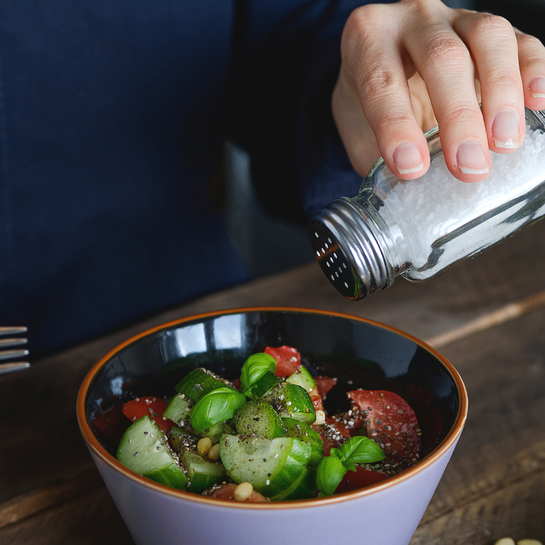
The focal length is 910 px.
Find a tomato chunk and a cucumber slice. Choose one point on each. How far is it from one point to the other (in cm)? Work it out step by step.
Tomato chunk: at (389, 424), depth ≈ 34.6 cm
Cucumber slice: at (265, 461), depth ≈ 29.9 cm
Offset in the image plane ≈ 4.8 cm
Depth offset = 34.6 − 29.9 = 4.7 cm
Total distance = √(offset in the image plane² + depth offset²) = √(4.8² + 4.7²) = 6.7 cm
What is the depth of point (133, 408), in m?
0.35
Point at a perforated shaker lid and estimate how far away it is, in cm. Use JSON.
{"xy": [349, 250], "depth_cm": 33.9}
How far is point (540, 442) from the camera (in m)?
0.41
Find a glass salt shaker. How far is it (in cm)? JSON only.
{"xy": [438, 213], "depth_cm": 34.5}
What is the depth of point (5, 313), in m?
0.59
